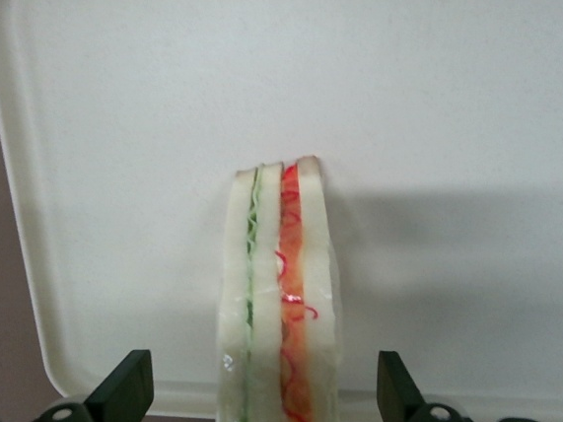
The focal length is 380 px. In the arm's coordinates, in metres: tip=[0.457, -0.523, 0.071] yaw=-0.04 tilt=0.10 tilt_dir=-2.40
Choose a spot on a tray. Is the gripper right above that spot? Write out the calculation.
Tray: at (450, 110)
Spot straight below the gripper: (268, 356)
Offset right in the image ≈ 0.088 m
Offset up in the image ≈ 0.105 m
Image right, in the arm's axes = (cos(yaw), sin(yaw)) = (cos(-0.04), sin(-0.04)) = (0.999, -0.040)
Image up, in the arm's axes = (-sin(yaw), cos(yaw)) = (0.040, 0.999)
Move = offset right × image right + offset up × image up = 0.088 × (0.999, -0.040) + 0.105 × (0.040, 0.999) = (0.092, 0.101) m
Goal = tip + move = (0.457, -0.523) + (0.092, 0.101) = (0.549, -0.422) m
Length of the move = √(0.092² + 0.101²) = 0.137 m
Lined up (within 0.02 m)? 0.137 ≥ 0.02, so no
